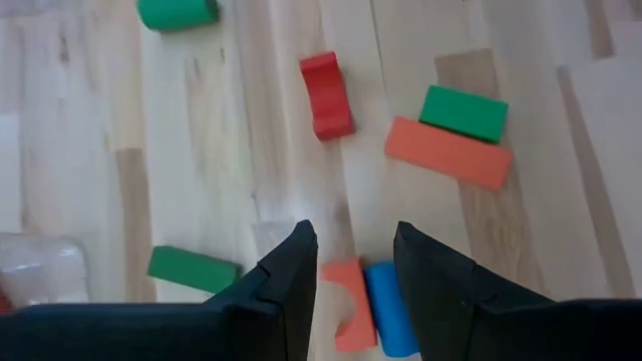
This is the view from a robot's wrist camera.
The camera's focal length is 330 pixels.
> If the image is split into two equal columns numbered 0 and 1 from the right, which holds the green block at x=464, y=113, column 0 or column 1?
column 0
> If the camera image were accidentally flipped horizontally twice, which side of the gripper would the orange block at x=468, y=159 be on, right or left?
right
